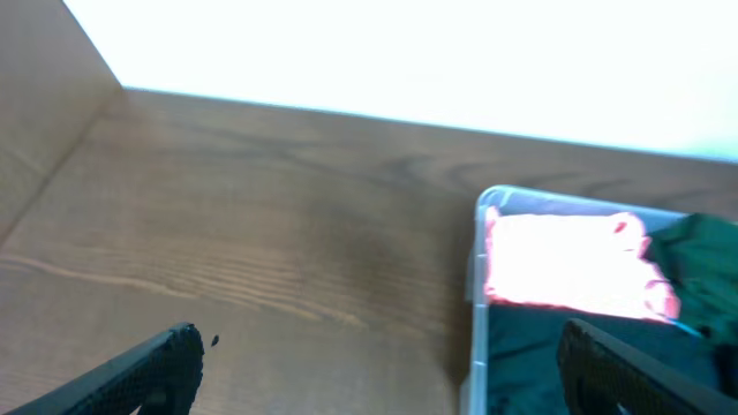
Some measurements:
For alignment with the green garment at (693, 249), is a left correction of the hand required? Yes or no?

no

If the gripper moves 7.4 in in the direction it points, is it still short of the green garment, or not? Yes or no?

yes

